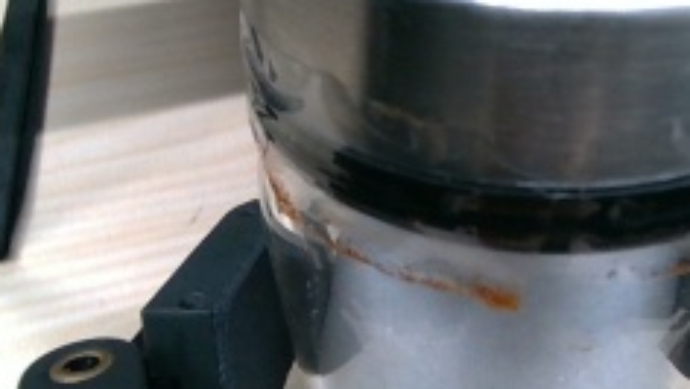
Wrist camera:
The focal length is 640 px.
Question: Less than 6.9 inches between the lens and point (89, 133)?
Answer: no

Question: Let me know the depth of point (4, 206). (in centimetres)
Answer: Roughly 23.6 centimetres.

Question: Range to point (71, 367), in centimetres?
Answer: Close to 7.2 centimetres.

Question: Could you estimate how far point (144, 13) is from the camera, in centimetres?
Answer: It's 36.7 centimetres away.

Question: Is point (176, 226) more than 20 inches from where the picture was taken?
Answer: no

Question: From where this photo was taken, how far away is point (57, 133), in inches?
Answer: Its depth is about 11.3 inches.

